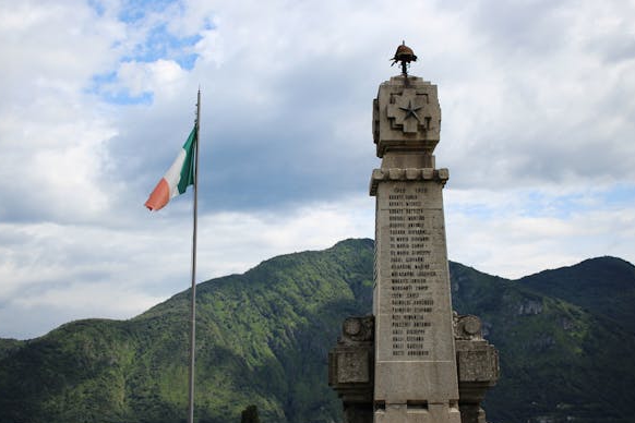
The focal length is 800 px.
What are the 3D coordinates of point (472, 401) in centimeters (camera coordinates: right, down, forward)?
(291, 356, 1512)

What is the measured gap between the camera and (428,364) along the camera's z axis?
1484 cm

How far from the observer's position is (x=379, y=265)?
51.0 feet

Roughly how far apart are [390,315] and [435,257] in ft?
4.69

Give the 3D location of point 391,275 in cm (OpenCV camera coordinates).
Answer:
(140, 121, 1532)

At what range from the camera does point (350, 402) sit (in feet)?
50.1

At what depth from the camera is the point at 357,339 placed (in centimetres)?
1547

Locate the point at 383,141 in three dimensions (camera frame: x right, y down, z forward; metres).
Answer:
(1.31, -1.40, 15.99)

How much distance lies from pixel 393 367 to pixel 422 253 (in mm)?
2249

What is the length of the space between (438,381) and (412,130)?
15.9 ft

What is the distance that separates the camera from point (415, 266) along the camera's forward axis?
50.4 feet

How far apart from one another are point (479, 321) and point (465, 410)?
5.53ft

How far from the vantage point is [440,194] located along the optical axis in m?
15.7

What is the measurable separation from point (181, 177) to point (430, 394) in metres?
7.91

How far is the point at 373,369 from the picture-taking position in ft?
49.4

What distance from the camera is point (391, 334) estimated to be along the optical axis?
15.0m

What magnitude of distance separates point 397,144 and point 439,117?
98 centimetres

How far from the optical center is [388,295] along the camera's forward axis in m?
15.2
